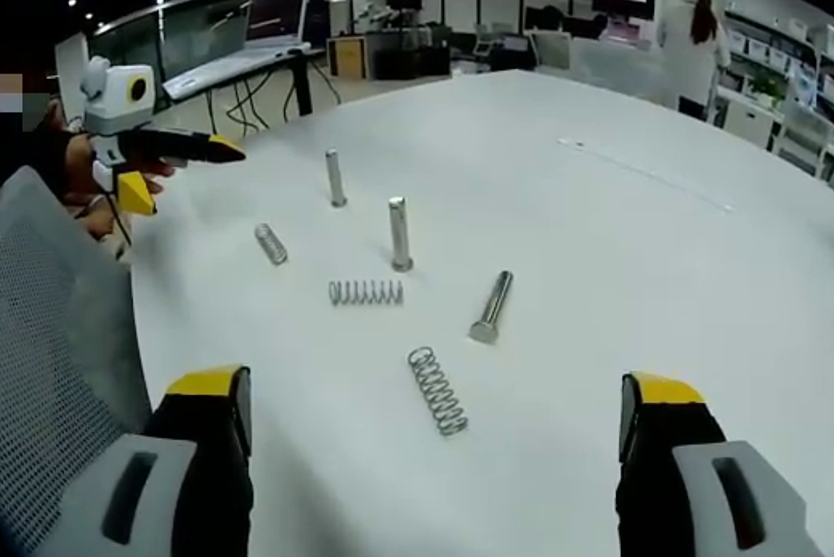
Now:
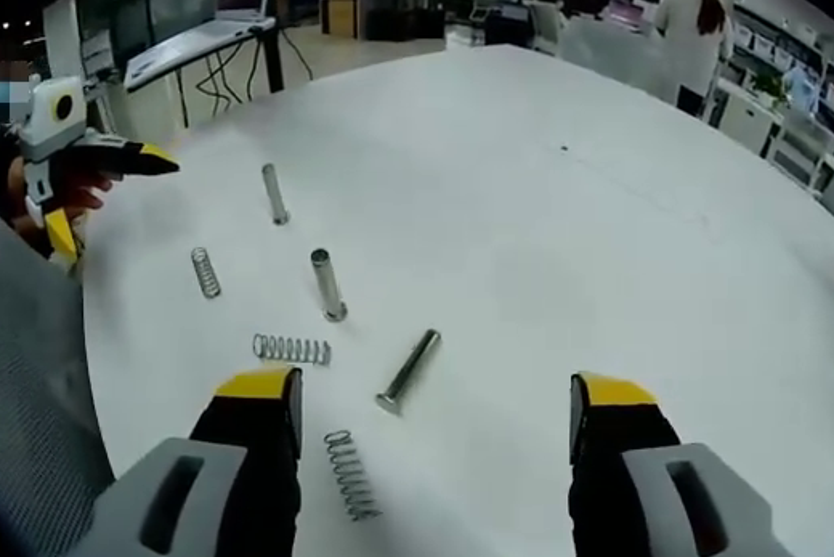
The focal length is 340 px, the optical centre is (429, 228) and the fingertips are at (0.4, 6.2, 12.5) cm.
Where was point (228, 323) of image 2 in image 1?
[299, 281]
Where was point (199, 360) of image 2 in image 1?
[271, 314]
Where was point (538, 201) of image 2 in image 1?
[566, 184]
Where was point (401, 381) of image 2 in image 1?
[496, 309]
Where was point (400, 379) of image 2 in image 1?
[495, 308]
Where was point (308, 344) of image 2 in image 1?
[383, 286]
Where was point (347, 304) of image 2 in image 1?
[411, 258]
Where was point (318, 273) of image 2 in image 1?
[393, 221]
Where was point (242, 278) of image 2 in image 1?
[308, 247]
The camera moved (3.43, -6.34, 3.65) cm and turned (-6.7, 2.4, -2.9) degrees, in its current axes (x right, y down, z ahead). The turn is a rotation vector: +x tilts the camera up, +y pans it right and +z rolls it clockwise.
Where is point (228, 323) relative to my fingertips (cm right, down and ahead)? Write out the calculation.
In image 1: (299, 281)
Lens distortion: too large to triangulate
Depth by eye ≈ 21.3 cm
Right of the camera ≈ -14.9 cm
Down from the camera ≈ 7.1 cm
From the fingertips = (right, down, depth) - fingertips = (-14.9, 7.1, 21.3) - (0.4, 6.2, 12.5) = (-15.3, 0.9, 8.8) cm
Is that point where the fingertips would close? no
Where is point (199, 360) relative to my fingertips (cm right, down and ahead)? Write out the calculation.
In image 1: (271, 314)
Lens distortion: too large to triangulate
Depth by eye ≈ 18.6 cm
Right of the camera ≈ -16.2 cm
Down from the camera ≈ 9.3 cm
From the fingertips = (right, down, depth) - fingertips = (-16.2, 9.3, 18.6) - (0.4, 6.2, 12.5) = (-16.6, 3.1, 6.1) cm
Is that point where the fingertips would close? no
